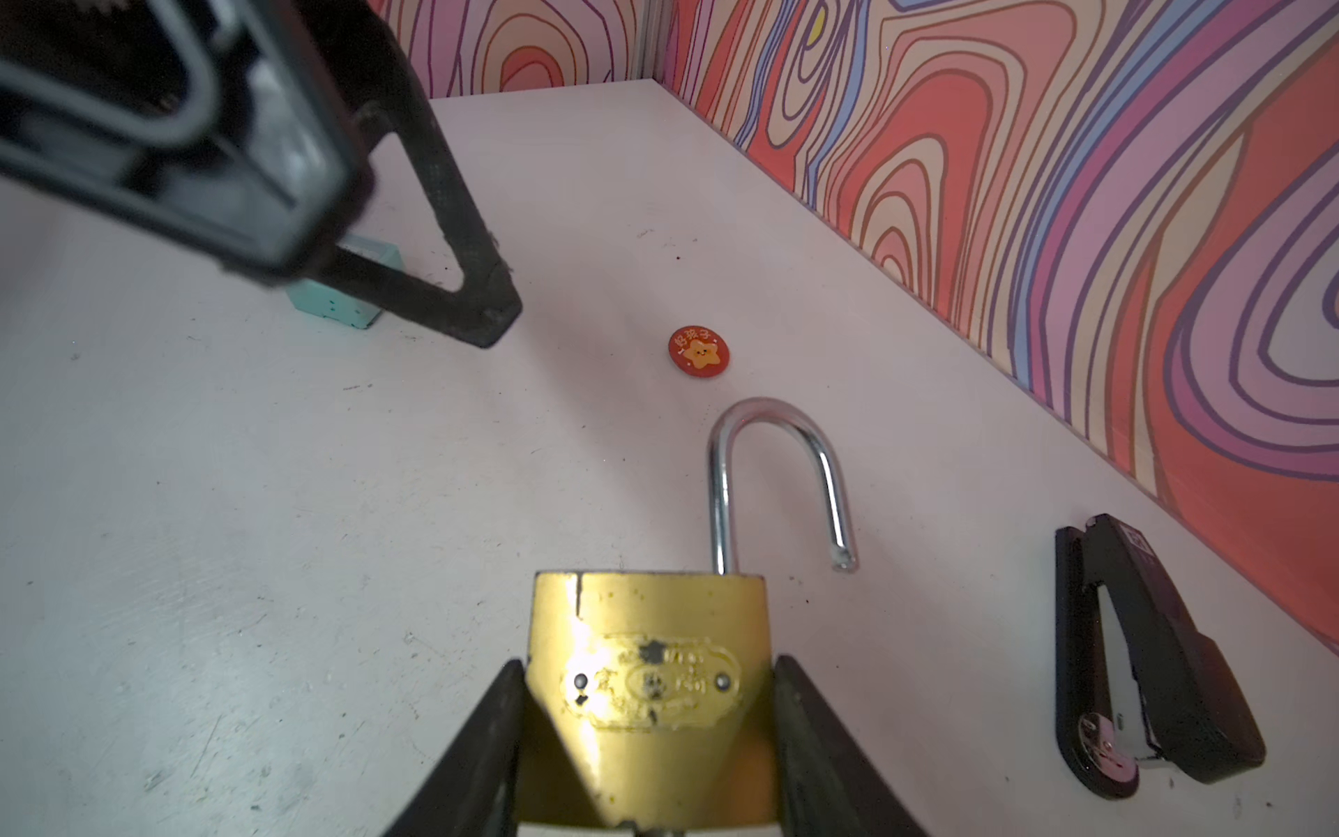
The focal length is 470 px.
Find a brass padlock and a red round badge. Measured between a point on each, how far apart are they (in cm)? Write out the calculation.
Brass padlock: at (648, 734), depth ≈ 7.9 cm
Red round badge: at (699, 353), depth ≈ 37.3 cm
Difference in the image plane ≈ 10.7 cm
Depth difference = 37.3 − 7.9 = 29.4 cm
Total distance = √(difference in the image plane² + depth difference²) = √(10.7² + 29.4²) = 31.3 cm
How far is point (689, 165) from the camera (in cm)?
55.9
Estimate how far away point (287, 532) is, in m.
0.258
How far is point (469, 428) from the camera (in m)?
0.311
